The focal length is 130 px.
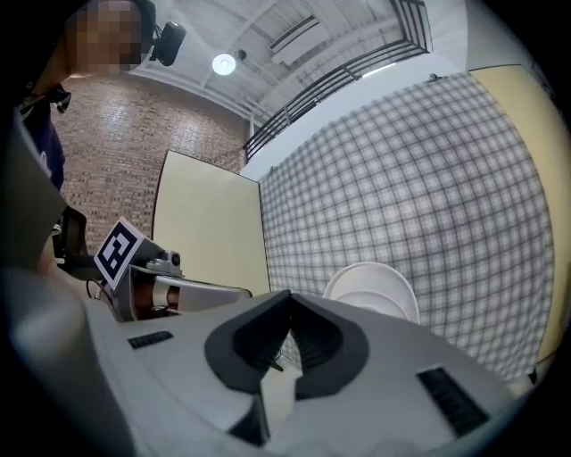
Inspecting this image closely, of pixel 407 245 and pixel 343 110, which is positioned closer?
pixel 407 245

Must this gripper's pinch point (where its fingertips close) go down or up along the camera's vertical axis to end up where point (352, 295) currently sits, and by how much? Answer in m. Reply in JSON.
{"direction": "down", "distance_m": 0.177}

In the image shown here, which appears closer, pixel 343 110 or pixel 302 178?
pixel 302 178

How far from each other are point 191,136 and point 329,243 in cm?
309.7

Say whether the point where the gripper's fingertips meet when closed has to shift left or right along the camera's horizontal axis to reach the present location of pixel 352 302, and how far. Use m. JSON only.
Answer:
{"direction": "right", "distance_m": 0.232}

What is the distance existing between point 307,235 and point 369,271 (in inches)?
19.20

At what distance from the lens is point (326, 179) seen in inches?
29.50

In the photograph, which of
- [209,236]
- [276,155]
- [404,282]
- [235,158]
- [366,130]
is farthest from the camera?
[235,158]

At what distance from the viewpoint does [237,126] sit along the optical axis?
115.46 inches

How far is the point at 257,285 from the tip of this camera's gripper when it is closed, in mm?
1142

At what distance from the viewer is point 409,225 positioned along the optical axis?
1.500ft

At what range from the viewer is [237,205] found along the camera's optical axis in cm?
112.0

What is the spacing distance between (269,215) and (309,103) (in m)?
2.107

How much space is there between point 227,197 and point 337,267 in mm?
964

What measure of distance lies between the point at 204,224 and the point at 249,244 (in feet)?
1.344

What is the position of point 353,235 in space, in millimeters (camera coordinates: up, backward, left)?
(-39, -630, -339)

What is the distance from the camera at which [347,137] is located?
64.3 centimetres

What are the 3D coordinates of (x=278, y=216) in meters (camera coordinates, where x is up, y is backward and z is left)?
(0.091, -1.106, 0.057)

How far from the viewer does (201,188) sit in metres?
0.886

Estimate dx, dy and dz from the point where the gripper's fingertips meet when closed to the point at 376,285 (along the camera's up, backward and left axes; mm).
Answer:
(-131, -256, -297)

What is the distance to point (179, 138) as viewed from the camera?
185.3 cm

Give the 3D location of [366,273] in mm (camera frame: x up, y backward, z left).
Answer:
(-160, -414, -279)

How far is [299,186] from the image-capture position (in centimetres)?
92.0

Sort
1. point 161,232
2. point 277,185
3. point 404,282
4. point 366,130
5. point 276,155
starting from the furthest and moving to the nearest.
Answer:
1. point 276,155
2. point 277,185
3. point 161,232
4. point 366,130
5. point 404,282

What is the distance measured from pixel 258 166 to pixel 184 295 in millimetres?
2548

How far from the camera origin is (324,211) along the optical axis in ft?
2.512
